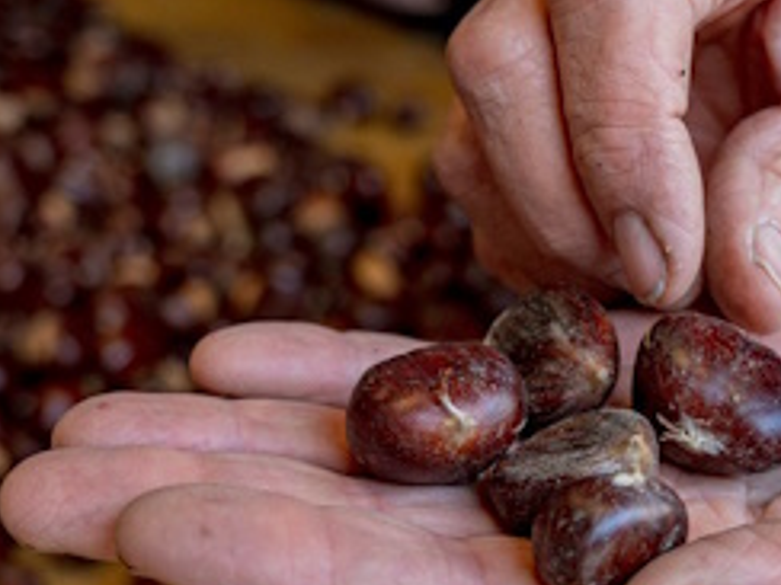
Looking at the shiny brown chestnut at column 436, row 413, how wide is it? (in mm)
28 millimeters

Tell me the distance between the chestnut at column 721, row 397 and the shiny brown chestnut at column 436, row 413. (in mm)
43 millimeters

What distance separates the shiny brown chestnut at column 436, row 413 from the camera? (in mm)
370 millimeters

